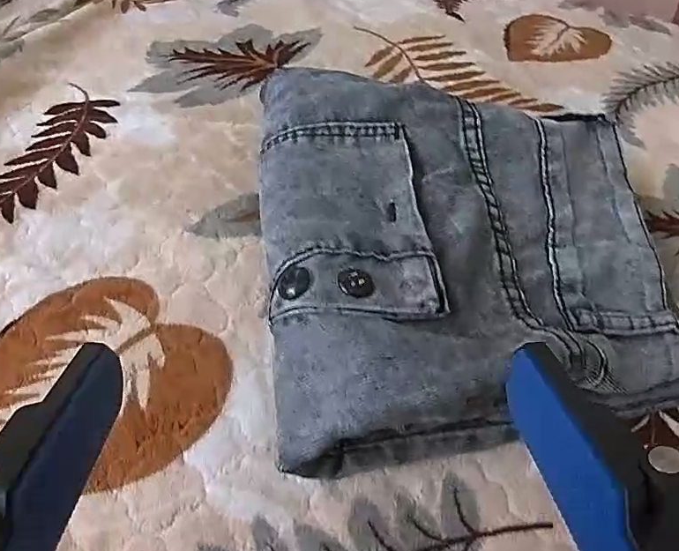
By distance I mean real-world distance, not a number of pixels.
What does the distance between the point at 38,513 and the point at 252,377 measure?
171 millimetres

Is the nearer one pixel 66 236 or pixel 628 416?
pixel 628 416

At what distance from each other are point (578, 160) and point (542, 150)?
1.12 inches

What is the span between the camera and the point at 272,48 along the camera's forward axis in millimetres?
436

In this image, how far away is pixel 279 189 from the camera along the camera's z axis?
0.819 ft

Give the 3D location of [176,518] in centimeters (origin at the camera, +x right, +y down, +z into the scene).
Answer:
(-6.3, 9.9, 19.5)

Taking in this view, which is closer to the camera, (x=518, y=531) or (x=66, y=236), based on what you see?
(x=518, y=531)

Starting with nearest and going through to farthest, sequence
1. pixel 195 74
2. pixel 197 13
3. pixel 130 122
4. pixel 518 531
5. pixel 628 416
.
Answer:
pixel 518 531 → pixel 628 416 → pixel 130 122 → pixel 195 74 → pixel 197 13

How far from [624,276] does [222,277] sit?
8.23 inches

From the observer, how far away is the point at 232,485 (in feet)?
0.678

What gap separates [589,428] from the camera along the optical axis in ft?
0.281

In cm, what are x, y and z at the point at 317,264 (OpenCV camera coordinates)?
(-0.9, -0.4, 21.7)

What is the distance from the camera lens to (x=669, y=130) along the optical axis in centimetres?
40.2

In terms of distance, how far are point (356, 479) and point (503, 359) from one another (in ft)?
0.256

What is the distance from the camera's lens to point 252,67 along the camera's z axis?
0.413m

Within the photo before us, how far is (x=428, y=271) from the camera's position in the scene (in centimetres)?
22.2

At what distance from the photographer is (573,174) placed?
0.287m

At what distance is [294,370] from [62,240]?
174 millimetres

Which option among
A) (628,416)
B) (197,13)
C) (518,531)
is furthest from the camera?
(197,13)

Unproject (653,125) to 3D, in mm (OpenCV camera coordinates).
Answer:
(278, -122, 405)

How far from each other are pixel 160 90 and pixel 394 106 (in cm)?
19.7

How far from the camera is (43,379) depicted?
0.224 meters

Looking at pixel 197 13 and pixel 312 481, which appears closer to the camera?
pixel 312 481
